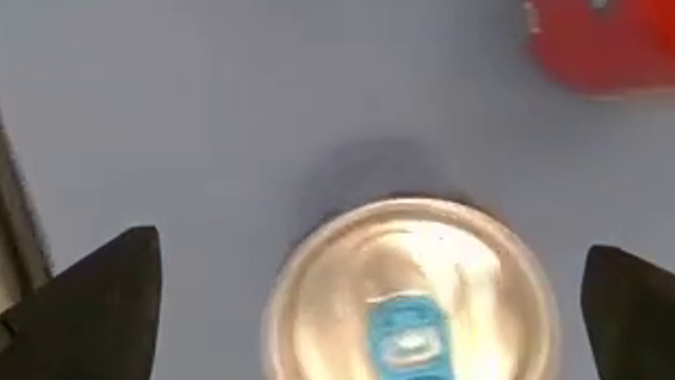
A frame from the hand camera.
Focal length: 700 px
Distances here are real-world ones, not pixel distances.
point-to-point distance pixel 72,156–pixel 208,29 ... 0.073 m
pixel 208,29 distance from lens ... 0.265 m
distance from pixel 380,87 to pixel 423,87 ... 0.016 m
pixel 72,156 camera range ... 0.270 m
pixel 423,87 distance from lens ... 0.263 m
